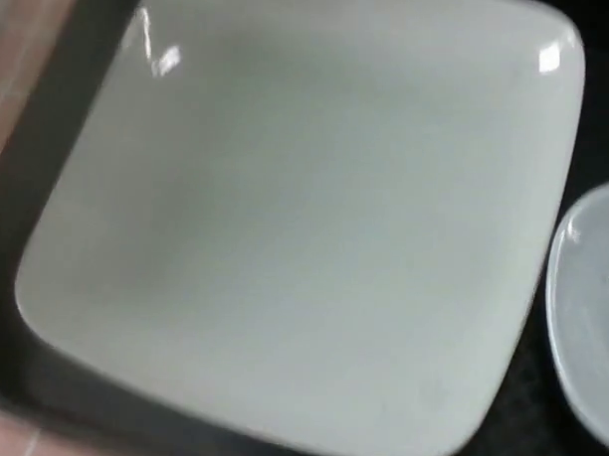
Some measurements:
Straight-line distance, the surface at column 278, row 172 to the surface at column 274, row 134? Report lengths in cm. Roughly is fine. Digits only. 2
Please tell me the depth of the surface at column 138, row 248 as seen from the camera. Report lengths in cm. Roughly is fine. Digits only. 46
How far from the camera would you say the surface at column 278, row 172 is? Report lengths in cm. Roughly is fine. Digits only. 47
